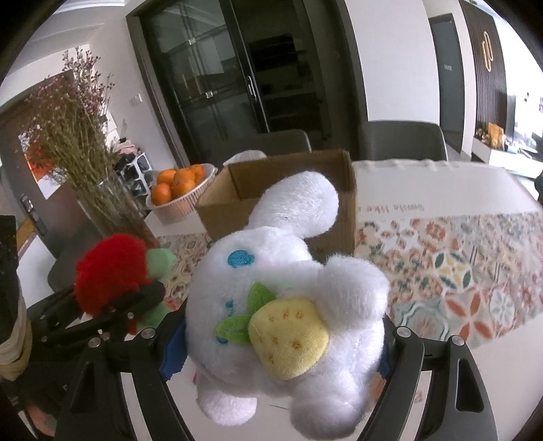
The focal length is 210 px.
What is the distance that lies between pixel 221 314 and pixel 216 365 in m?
0.022

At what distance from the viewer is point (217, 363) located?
0.068 metres

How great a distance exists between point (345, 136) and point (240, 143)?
117.8cm

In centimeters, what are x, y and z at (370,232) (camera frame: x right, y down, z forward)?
(18.9, -0.2, 38.5)

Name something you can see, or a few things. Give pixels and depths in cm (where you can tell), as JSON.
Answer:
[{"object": "patterned mat", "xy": [458, 271]}, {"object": "white plush rabbit", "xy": [284, 305], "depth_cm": 6.2}, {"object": "red pom-pom", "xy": [112, 271], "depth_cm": 11.1}, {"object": "cardboard box", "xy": [342, 189]}]

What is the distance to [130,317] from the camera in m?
0.104

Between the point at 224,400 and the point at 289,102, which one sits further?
the point at 289,102

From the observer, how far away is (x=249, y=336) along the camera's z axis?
6.3cm

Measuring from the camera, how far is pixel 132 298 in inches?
4.31

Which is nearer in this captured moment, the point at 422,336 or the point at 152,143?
the point at 422,336

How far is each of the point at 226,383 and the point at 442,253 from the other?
40.4 centimetres

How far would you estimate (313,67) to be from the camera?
1168 mm

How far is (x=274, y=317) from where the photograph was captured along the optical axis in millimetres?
61

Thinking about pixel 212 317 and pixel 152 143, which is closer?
pixel 212 317

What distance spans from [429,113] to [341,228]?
1.524 meters

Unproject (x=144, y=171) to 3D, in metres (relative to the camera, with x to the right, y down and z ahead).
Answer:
(-1.189, -0.563, 1.577)

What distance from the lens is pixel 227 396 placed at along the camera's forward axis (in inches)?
3.17

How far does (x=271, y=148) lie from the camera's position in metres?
0.665
